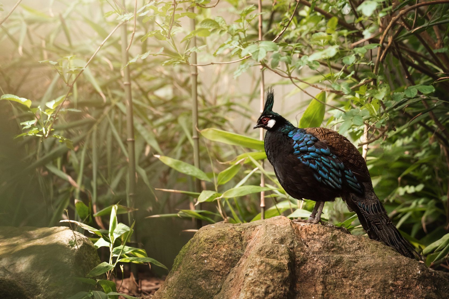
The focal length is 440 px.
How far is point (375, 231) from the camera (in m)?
1.029
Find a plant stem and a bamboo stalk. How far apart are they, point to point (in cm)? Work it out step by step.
Plant stem: at (194, 116), depth ~ 132.9 cm
Bamboo stalk: at (129, 136), depth ~ 128.7 cm
Difference in the image plane ~ 20.1 cm
Depth difference = 132.9 - 128.7 = 4.2 cm
Total distance = sqrt(difference in the image plane**2 + depth difference**2) = sqrt(20.1**2 + 4.2**2) = 20.5 cm
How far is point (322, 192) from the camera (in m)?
1.021
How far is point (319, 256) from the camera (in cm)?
95.6
